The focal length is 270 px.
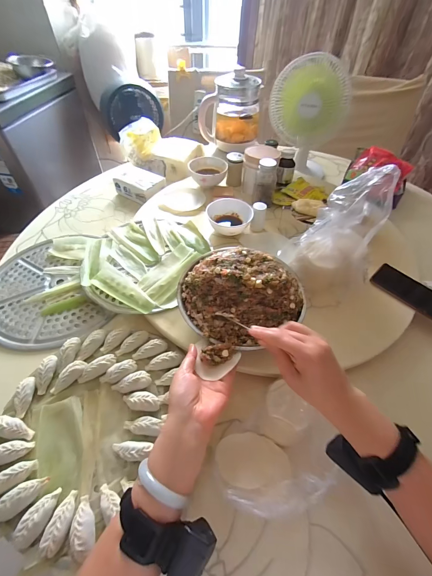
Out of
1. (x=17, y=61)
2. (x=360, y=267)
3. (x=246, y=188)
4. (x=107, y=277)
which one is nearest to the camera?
(x=360, y=267)

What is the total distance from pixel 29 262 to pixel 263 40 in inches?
56.52

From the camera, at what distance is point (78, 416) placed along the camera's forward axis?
16.67 inches

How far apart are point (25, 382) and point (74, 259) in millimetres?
304

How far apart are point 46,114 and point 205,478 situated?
134.4 cm

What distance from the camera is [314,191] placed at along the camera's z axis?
74.1cm

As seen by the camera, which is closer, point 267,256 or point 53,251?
point 267,256

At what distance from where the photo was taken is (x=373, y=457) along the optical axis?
30.3cm

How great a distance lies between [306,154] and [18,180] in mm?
1070

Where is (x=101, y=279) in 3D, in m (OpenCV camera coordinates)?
(-0.236, -0.018, 0.560)

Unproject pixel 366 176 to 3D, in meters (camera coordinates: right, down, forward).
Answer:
(0.235, -0.174, 0.425)

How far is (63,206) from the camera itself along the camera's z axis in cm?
78.2

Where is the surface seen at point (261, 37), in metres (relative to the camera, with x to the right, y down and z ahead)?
(0.212, -1.176, 1.277)

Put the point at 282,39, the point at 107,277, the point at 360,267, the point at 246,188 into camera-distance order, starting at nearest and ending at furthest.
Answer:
the point at 360,267
the point at 107,277
the point at 246,188
the point at 282,39

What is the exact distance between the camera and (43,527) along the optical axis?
337 mm

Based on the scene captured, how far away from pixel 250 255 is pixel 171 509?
0.36 meters

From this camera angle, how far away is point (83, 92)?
1.25 metres

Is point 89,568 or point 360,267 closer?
point 89,568

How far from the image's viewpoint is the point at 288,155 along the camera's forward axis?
74.5 centimetres

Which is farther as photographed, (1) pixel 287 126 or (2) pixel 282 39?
(2) pixel 282 39

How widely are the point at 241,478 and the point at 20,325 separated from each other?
48.9 centimetres

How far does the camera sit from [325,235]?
1.653ft

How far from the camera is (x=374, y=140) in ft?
4.11
